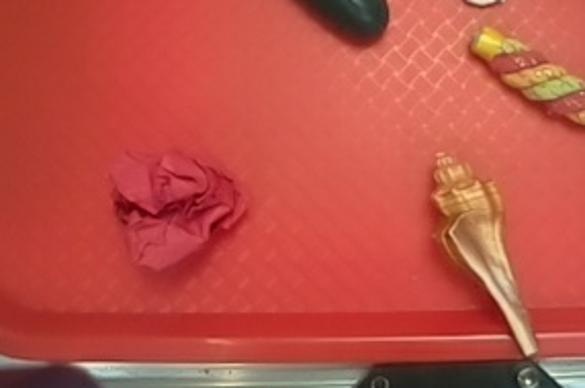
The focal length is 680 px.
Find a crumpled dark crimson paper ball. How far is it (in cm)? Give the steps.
Pixel: (174, 207)
Endpoints: (118, 222), (235, 185)
Span in pixels = √((235 - 118)² + (222 - 185)²) = 123 px
Actual span ≈ 4.7 cm
Distance = focal length · actual span / span in pixels = 680 · 4.7 / 123 = 26.0 cm
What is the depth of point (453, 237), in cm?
26.7
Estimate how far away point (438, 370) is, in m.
0.263
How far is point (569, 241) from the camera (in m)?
0.282
